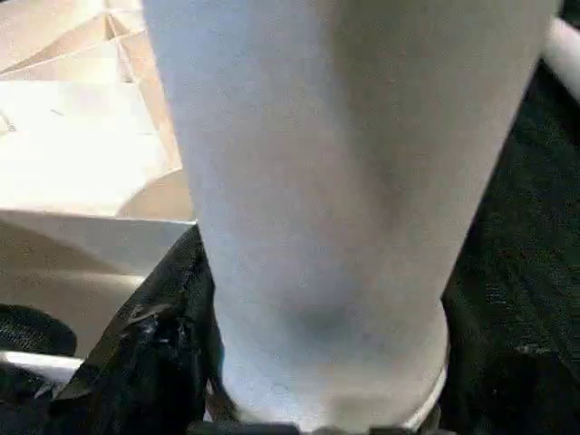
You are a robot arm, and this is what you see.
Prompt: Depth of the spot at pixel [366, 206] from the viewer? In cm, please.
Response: 4.6 cm.

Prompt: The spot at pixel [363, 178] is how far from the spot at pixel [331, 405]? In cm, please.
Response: 5.4 cm.

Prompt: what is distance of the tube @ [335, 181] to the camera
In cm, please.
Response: 4.4 cm.

